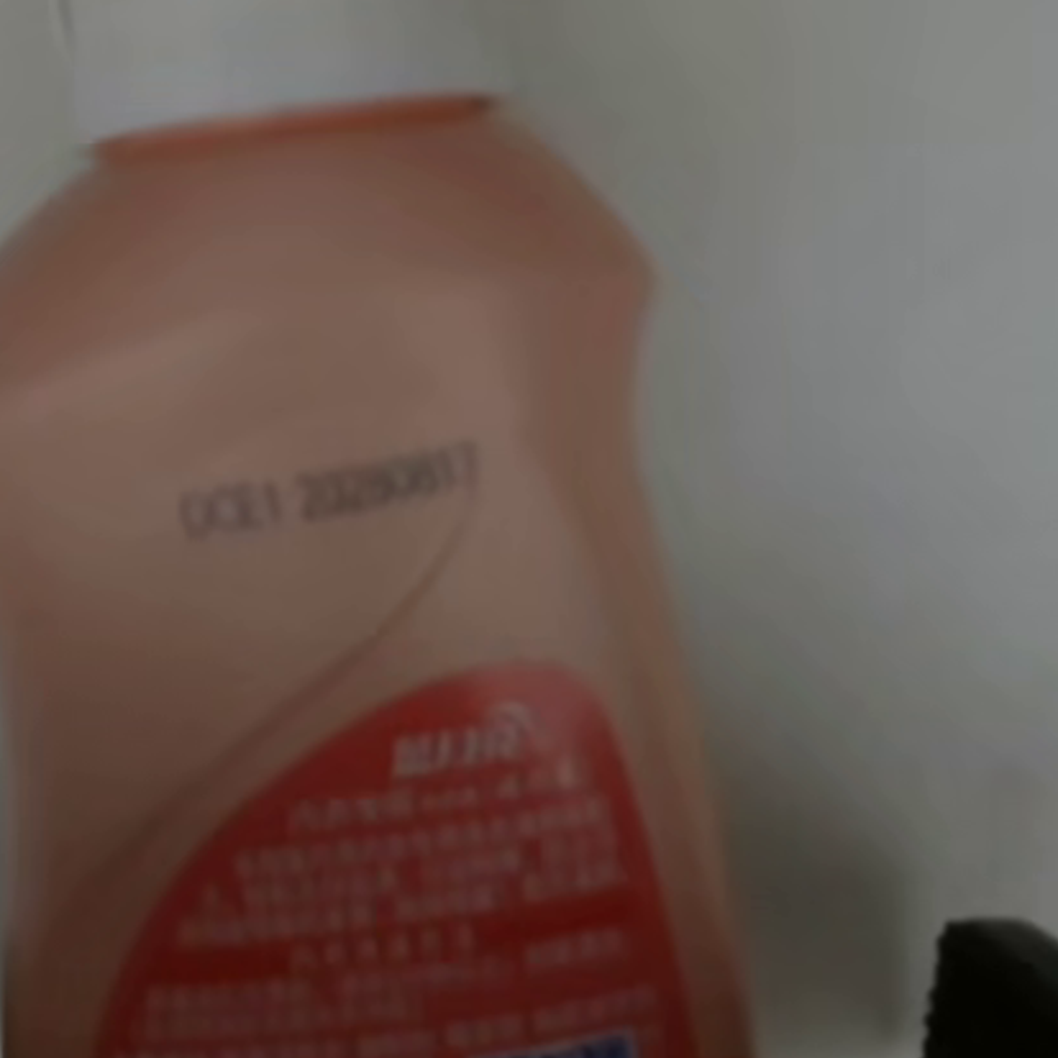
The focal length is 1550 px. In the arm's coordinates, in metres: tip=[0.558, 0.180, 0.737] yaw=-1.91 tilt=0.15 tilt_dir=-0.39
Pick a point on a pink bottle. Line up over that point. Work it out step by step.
Pink bottle: pixel (260, 447)
Going straight down, the gripper lands at: (431, 983)
Gap right in the image ≈ -0.010 m
Gap up in the image ≈ 0.047 m
Image right, in the arm's axes = (cos(yaw), sin(yaw)) = (cos(-1.91), sin(-1.91)) = (-0.333, -0.943)
Image up, in the arm's axes = (-sin(yaw), cos(yaw)) = (0.943, -0.333)
Move = gap right * image right + gap up * image up = -0.010 * (-0.333, -0.943) + 0.047 * (0.943, -0.333) = (0.048, -0.006) m
Goal = tip + move = (0.558, 0.180) + (0.048, -0.006) = (0.606, 0.174) m
Length of the move = sqrt(0.048^2 + (-0.006)^2) = 0.048 m
Lined up before moving (within 0.02 m)? 0.048 >= 0.02, so no
